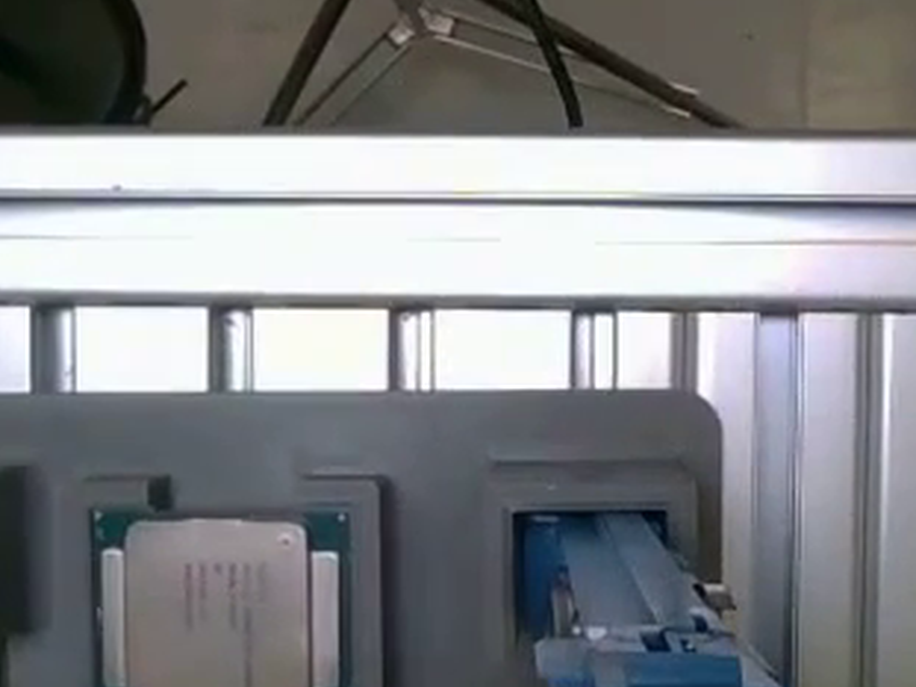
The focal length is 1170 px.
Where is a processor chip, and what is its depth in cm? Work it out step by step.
Location: (216, 591)
Edge pixels: (119, 622), (310, 622)
Size in the image = 310 - 119 = 191 px
Real size ≈ 4.0 cm
Distance = focal length · real size / size in the image = 1170 · 4.0 / 191 = 24.5 cm
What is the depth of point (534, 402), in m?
0.244
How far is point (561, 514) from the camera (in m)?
0.233
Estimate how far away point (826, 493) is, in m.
0.253
